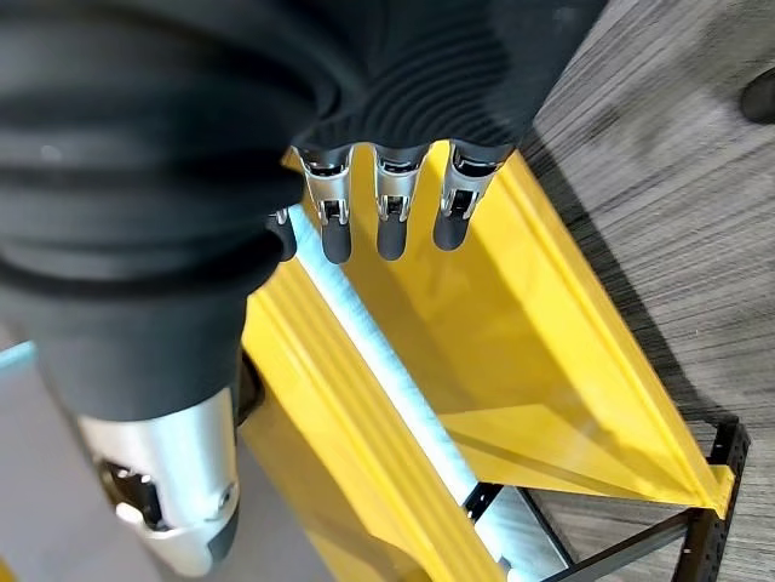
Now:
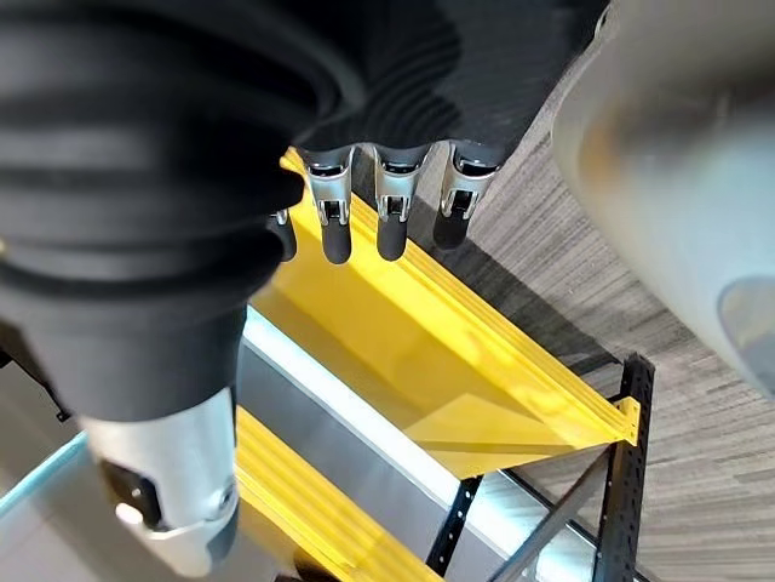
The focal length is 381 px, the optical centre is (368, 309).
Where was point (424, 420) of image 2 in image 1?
[471, 413]
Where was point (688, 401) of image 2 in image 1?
[767, 485]
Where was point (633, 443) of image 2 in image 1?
[721, 516]
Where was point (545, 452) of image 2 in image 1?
[602, 491]
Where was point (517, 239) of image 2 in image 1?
[660, 255]
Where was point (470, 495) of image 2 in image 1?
[484, 500]
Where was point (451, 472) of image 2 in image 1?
[472, 471]
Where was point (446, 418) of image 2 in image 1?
[498, 419]
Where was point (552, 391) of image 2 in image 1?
[656, 434]
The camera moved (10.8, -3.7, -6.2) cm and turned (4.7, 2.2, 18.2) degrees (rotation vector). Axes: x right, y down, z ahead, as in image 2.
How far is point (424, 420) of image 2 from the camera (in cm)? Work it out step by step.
Match in image 1: (471, 413)
Lens distortion: small
With the camera's turn undone = (471, 413) rotated by (-4.7, -2.2, -18.2) degrees = (490, 410)
Shift in x = 490 - 424 = 66 px
Pixels from centre = 490 - 368 = 122 px
Depth = (focal length * move right - pixels from centre * move ahead) / shift = (381 * 10.8 - 122 * (-6.2)) / 66 = (4114.8 - (-756.4)) / 66 = 4871.2 / 66 = 73.8 cm
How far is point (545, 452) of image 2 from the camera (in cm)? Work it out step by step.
Match in image 1: (602, 491)
Lens distortion: small
With the camera's turn undone = (602, 491) rotated by (-4.7, -2.2, -18.2) degrees = (640, 443)
Shift in x = 640 - 545 = 95 px
Pixels from centre = 640 - 368 = 272 px
Depth = (focal length * move right - pixels from centre * move ahead) / shift = (381 * 10.8 - 272 * (-6.2)) / 95 = (4114.8 - (-1686.4)) / 95 = 5801.2 / 95 = 61.1 cm
